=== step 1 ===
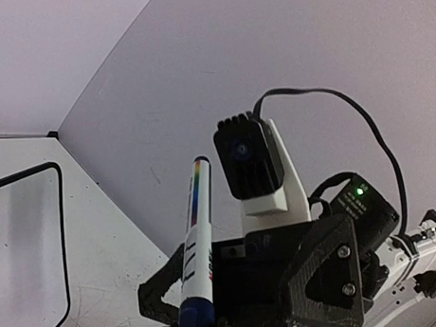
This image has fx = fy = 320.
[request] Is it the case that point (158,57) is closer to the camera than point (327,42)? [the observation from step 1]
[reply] No
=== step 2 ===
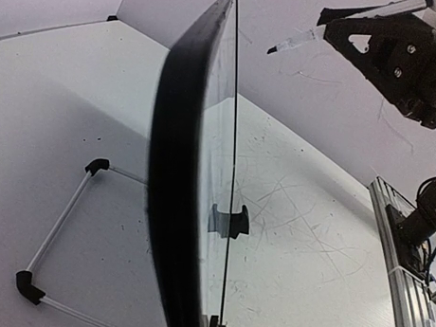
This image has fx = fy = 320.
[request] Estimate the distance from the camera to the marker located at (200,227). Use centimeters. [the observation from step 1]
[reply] 12.4 cm
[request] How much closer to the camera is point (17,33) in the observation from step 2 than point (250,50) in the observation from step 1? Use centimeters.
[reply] 21.3 cm
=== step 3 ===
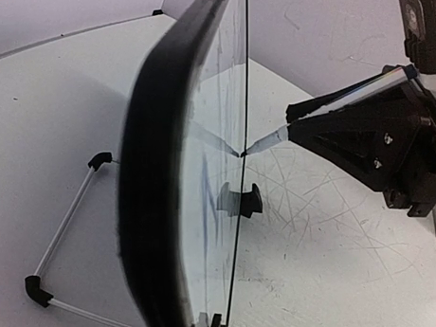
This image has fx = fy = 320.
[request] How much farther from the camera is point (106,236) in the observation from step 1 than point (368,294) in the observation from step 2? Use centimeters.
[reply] 22.1 cm
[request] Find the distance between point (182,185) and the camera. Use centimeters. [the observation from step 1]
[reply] 72.8 cm
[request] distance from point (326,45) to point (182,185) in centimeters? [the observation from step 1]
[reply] 44.3 cm
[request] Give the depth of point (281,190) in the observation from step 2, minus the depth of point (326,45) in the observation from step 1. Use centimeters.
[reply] -15.1 cm
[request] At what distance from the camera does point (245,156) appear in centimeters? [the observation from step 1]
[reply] 21.2 cm
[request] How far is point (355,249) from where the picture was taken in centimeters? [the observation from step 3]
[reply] 36.1 cm
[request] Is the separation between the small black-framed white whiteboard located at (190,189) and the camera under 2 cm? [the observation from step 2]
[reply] No
